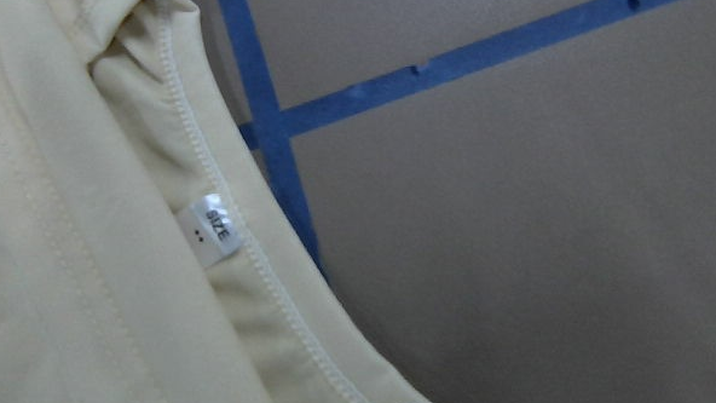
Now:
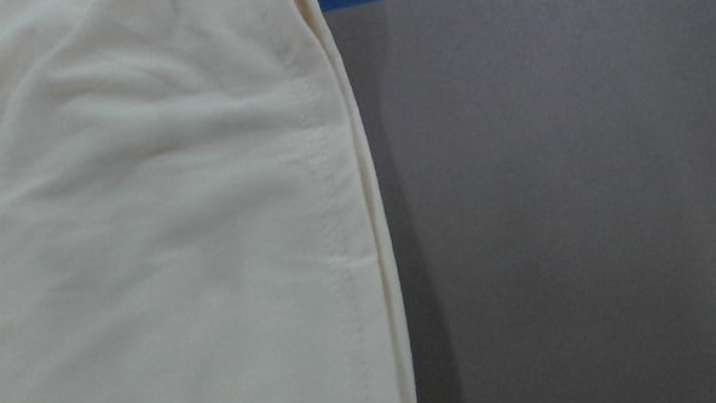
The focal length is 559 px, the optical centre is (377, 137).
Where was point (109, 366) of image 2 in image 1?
out of view
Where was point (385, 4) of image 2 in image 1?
[538, 57]
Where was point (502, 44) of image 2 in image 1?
[712, 90]
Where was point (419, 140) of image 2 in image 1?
[636, 239]
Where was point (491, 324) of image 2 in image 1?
out of view
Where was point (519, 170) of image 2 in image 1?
out of view
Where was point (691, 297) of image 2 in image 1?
out of view
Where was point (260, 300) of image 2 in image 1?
out of view
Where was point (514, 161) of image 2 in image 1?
out of view
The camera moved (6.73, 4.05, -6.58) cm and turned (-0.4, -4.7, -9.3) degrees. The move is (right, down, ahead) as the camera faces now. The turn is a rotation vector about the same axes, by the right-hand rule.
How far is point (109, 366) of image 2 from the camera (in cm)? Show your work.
Same point in image 1: out of view, so can't triangulate
Depth by eye ≈ 21.6 cm
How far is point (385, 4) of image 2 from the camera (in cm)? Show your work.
Same point in image 1: (538, 57)
Lens distortion: small
With the camera's turn undone = (538, 57) rotated by (0.4, 4.7, 9.3) degrees = (601, 82)
Disparity in x = 601 - 385 = 216 px
Pixels from centre = 601 - 377 = 224 px
Depth = (focal length · move right - pixels from centre · move ahead) / disparity = (559 · 6.73 - 224 · (-6.58)) / 216 = (3762.07 - (-1473.92)) / 216 = 5235.99 / 216 = 24.2 cm
